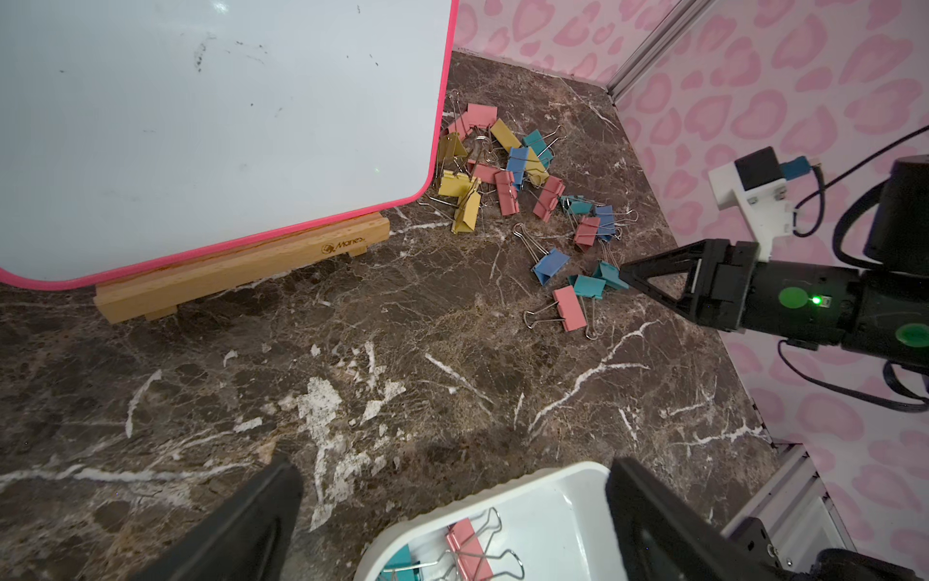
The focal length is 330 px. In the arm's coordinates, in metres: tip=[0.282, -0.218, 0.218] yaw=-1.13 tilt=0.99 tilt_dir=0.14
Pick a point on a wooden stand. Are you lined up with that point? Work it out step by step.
Wooden stand: at (150, 293)
Where the gripper would land if lowered vertically: (348, 465)
Offset right in the image ≈ -0.138 m
Offset up in the image ≈ 0.089 m
Image right, in the arm's axes = (cos(yaw), sin(yaw)) = (cos(-1.13), sin(-1.13)) = (0.427, -0.904)
Image up, in the arm's axes = (-sin(yaw), cos(yaw)) = (0.904, 0.427)
Move = offset right × image right + offset up × image up = -0.138 × (0.427, -0.904) + 0.089 × (0.904, 0.427) = (0.022, 0.163) m
Target = tip + move = (0.282, -0.218) + (0.022, 0.163) = (0.304, -0.055) m
Distance to move = √(0.022² + 0.163²) = 0.164 m
Lined up (within 0.02 m)? 0.164 ≥ 0.02, so no
